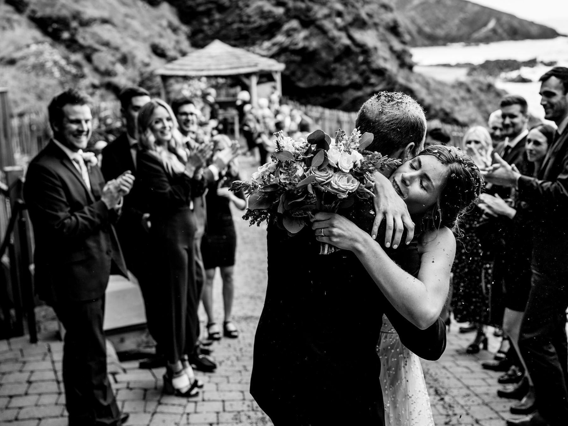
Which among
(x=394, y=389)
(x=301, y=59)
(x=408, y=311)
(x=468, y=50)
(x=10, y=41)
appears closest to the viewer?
(x=408, y=311)

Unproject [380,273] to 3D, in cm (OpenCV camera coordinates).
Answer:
(32, 20, 203)

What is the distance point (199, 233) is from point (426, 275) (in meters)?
3.19

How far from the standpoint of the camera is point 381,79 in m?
28.0

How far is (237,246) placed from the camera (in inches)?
358

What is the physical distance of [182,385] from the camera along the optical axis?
4.78m

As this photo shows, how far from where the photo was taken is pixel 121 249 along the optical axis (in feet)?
16.4

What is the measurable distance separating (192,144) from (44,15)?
2090 centimetres

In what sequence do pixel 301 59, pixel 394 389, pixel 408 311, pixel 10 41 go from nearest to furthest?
pixel 408 311, pixel 394 389, pixel 10 41, pixel 301 59

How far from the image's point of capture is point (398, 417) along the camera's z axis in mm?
2676

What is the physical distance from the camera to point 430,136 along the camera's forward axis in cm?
559

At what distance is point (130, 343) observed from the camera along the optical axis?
5.77 m

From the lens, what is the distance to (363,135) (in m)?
2.23

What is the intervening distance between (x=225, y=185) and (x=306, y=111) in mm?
12885

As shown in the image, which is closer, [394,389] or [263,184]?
[263,184]

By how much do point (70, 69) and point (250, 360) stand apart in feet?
62.0

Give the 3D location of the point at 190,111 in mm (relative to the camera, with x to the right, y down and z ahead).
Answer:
(-824, -900, 5528)

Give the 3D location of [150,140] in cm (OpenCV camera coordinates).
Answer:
(-100, -54, 469)

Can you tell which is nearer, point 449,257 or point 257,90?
point 449,257

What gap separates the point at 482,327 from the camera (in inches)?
217

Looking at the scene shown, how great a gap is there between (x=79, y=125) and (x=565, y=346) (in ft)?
11.5

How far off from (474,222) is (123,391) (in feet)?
10.1

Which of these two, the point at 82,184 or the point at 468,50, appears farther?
the point at 468,50
